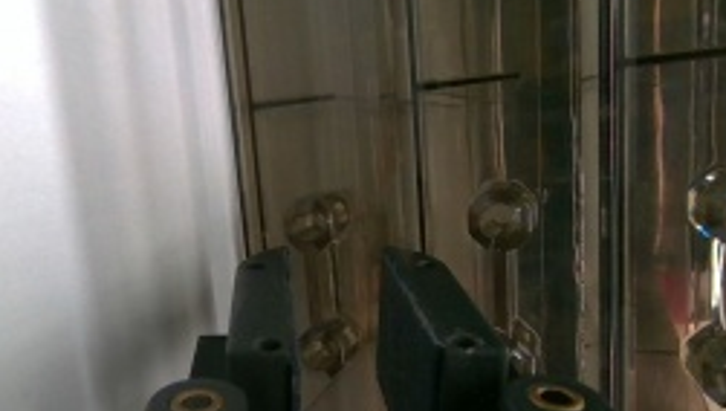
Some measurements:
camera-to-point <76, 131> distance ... 86 millimeters.
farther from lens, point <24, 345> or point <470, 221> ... Point <470, 221>.
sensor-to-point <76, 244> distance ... 86 millimeters.
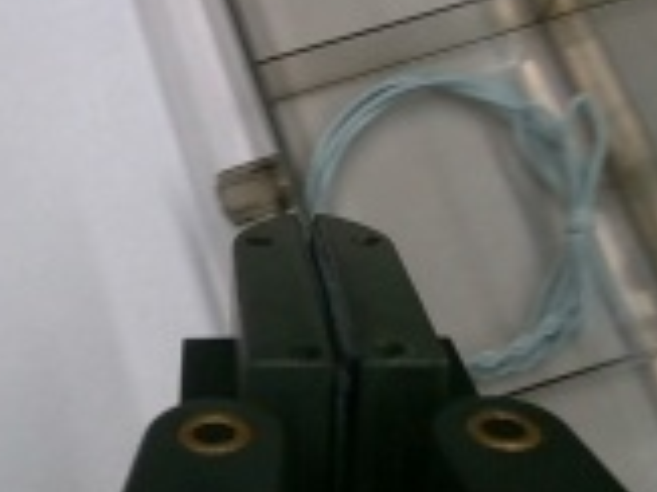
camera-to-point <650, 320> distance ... 176 millimeters.
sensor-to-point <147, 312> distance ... 166 millimeters.
